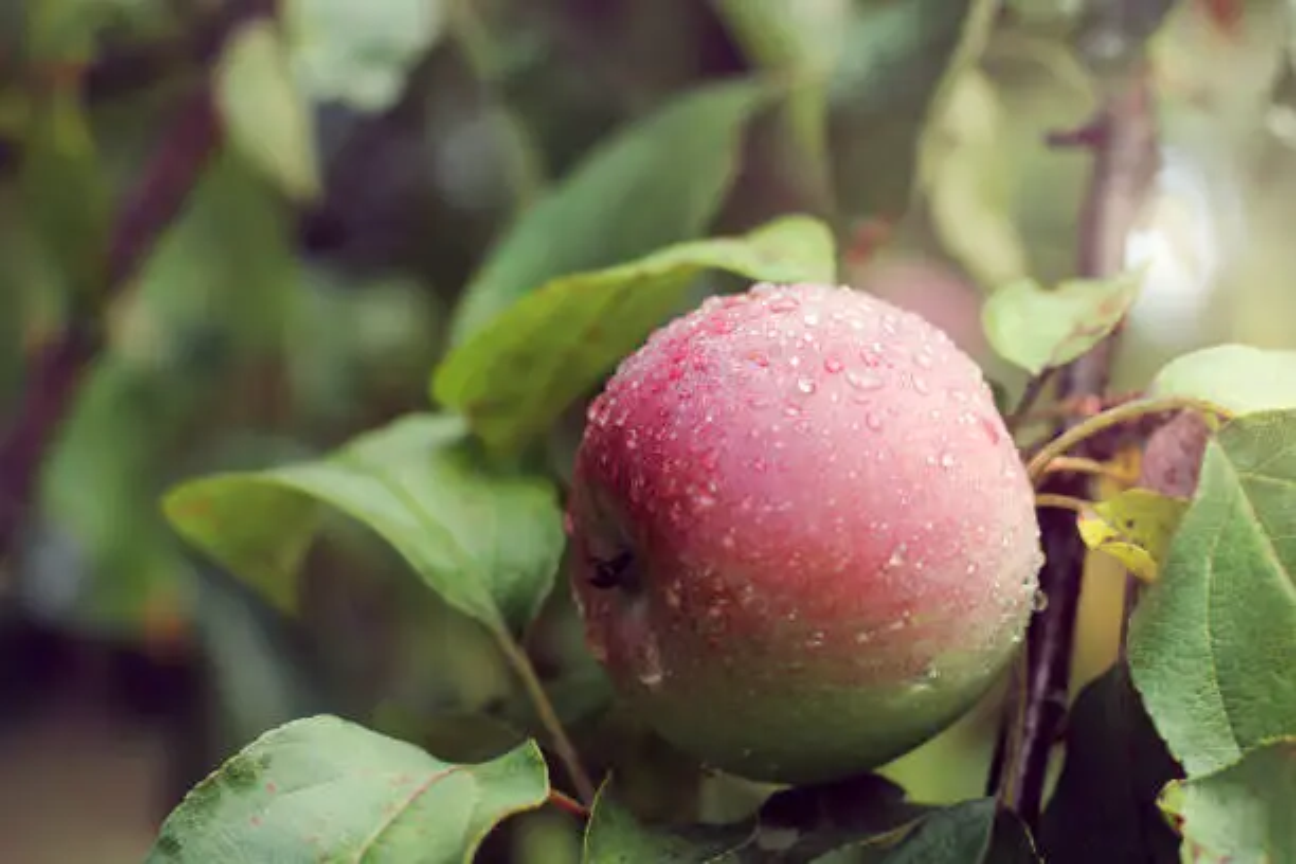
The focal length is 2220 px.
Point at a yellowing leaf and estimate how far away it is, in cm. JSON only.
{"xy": [267, 109], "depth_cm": 50.7}
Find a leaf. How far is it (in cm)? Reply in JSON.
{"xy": [403, 509], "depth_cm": 36.3}
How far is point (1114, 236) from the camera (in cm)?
42.5
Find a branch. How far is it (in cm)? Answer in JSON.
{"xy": [1076, 384], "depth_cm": 38.1}
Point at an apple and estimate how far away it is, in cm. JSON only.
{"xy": [801, 534], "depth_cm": 30.6}
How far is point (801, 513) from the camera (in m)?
0.306
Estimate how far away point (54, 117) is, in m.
0.544
